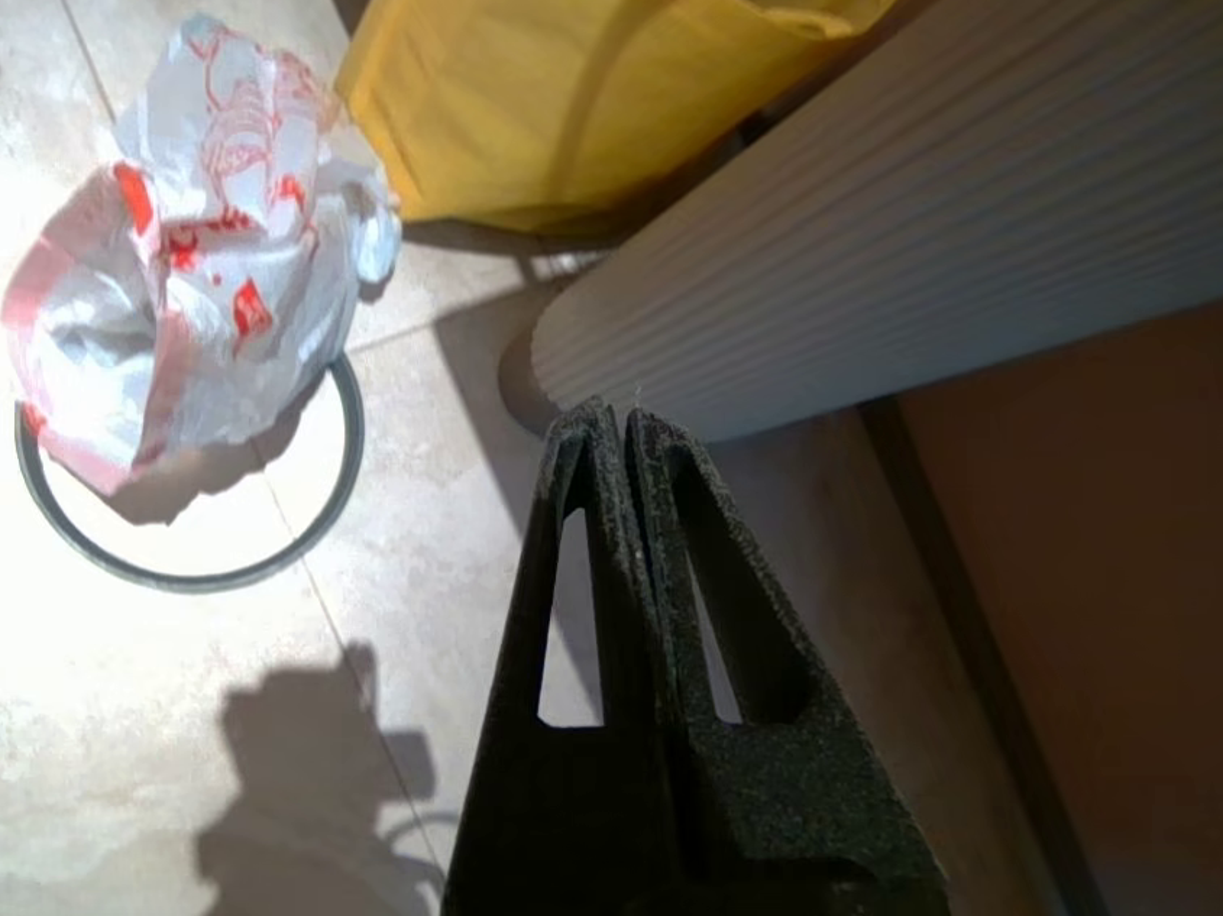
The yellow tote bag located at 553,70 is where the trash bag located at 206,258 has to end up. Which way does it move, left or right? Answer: right
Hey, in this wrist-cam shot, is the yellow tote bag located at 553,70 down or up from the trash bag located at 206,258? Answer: up
